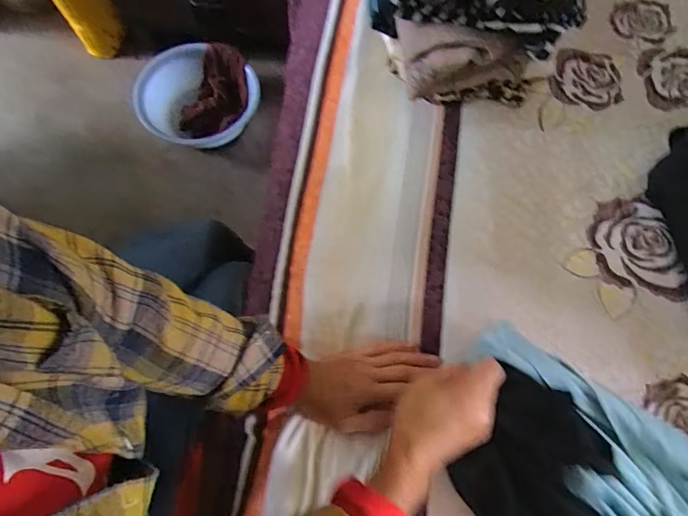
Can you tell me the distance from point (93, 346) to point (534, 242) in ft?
1.523

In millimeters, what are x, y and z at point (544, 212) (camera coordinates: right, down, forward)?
(248, -56, 532)

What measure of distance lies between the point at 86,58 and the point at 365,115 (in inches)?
53.37

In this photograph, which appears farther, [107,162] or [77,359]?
[107,162]

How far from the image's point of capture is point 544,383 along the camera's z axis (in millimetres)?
397

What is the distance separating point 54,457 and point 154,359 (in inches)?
4.66

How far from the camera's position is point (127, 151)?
1.404m

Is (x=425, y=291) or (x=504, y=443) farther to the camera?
(x=425, y=291)

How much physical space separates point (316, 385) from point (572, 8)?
53.1 cm

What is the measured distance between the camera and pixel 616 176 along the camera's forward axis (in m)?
0.570

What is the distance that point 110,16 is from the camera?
137.7cm

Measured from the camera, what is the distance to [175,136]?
1.250 m

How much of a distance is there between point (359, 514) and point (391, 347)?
202 millimetres

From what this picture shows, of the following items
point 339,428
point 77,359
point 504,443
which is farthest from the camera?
point 339,428

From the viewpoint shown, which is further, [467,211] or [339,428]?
[467,211]

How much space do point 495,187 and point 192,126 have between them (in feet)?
3.561

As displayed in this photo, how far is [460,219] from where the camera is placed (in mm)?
526

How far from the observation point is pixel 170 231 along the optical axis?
69.3cm

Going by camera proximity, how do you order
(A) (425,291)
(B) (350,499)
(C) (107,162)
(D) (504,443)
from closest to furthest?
1. (B) (350,499)
2. (D) (504,443)
3. (A) (425,291)
4. (C) (107,162)

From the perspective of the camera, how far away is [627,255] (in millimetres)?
522

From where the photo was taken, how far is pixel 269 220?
1.980 ft

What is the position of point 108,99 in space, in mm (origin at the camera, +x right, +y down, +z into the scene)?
(-790, -532, 1442)

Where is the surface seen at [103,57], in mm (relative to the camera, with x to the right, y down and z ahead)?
(-815, -678, 1452)
